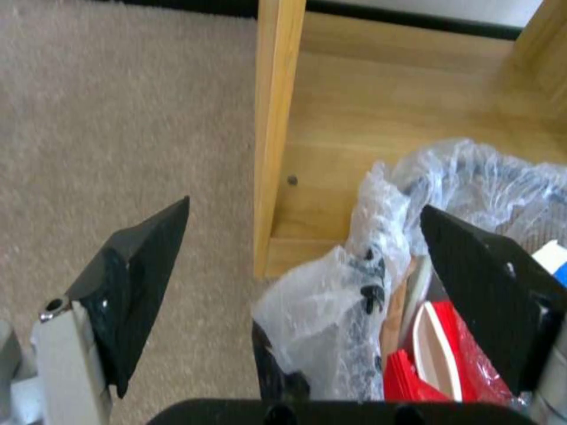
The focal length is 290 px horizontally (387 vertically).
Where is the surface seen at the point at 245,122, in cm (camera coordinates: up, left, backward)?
(12.7, 6.8, -53.3)

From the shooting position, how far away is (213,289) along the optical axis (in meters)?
0.405

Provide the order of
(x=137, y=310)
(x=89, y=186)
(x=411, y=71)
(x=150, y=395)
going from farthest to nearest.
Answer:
(x=411, y=71), (x=89, y=186), (x=150, y=395), (x=137, y=310)

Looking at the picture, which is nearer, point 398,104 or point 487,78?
point 398,104

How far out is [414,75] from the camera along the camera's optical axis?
1.690ft

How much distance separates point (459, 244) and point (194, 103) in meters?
0.520

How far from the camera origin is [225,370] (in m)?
0.365

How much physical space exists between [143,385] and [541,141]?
2.230 ft

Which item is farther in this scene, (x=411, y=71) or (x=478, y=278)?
(x=411, y=71)

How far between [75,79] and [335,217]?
51.4 centimetres

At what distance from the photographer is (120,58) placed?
55.9 cm

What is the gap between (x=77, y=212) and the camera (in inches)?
16.62

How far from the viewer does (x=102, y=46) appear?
0.567 m

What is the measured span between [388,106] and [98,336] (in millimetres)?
479

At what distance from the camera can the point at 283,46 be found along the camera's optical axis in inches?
7.59

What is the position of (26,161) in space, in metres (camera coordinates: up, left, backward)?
(0.061, 0.399, -0.443)

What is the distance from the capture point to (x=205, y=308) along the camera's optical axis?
0.393m

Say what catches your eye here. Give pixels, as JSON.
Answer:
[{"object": "crinkly clear bag", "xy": [331, 296]}]
